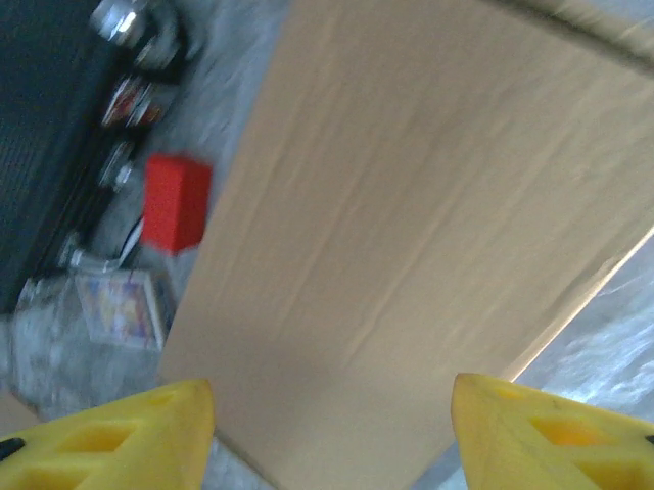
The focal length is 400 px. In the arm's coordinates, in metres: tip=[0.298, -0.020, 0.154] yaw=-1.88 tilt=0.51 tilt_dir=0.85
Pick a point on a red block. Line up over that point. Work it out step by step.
Red block: pixel (178, 181)
Spot straight below the gripper: (425, 281)
Gap right in the picture: about -0.157 m
Gap up in the picture: about 0.037 m
Picture right, in the arm's axes = (cos(yaw), sin(yaw)) = (cos(-1.88), sin(-1.88)) = (-0.304, -0.953)
Picture up, in the arm's axes = (-sin(yaw), cos(yaw)) = (0.953, -0.304)
Move = gap right * picture right + gap up * picture up = -0.157 * (-0.304, -0.953) + 0.037 * (0.953, -0.304) = (0.083, 0.138) m
New position = tip + move = (0.298, -0.020) + (0.083, 0.138) = (0.381, 0.118) m
Distance to move = sqrt(0.083^2 + 0.138^2) = 0.161 m
Lined up to begin with (within 0.02 m)? 0.161 >= 0.02, so no
